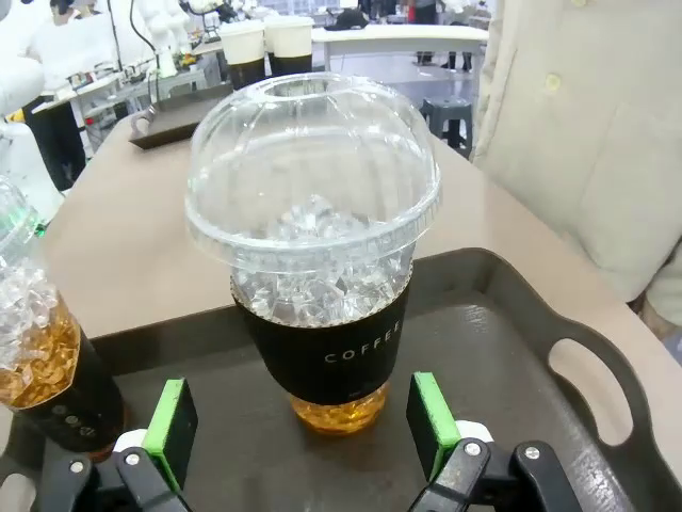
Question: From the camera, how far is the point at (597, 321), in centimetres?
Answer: Approximately 26 centimetres.

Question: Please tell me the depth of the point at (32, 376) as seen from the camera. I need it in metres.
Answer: Approximately 0.14 metres.

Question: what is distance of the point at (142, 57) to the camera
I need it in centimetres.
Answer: Approximately 208 centimetres.

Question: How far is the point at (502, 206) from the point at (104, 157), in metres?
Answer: Approximately 0.68 metres.

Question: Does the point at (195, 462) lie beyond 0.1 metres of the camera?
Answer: Yes.

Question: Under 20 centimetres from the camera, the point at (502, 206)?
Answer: No.

